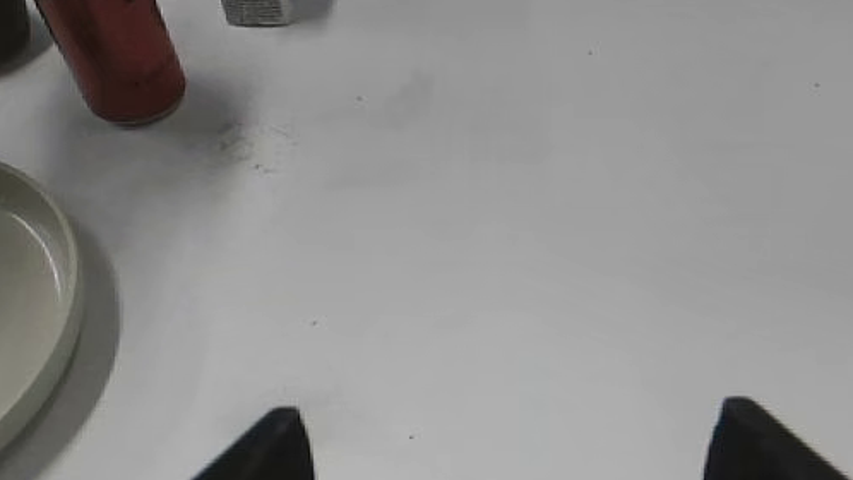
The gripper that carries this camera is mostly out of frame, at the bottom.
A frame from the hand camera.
Prompt: How far forward of the tool tip is the cola seen at (x=100, y=21), along the tool axis?
Response: 36.8 cm

Prompt: Am I to the right of the cola seen at (x=100, y=21), meaning I should slide left? Return a boolean.
Response: True

Prompt: What vertical correction in the tool frame aligns the tool tip with the cola seen at (x=100, y=21)?
Response: Up 2.2 cm

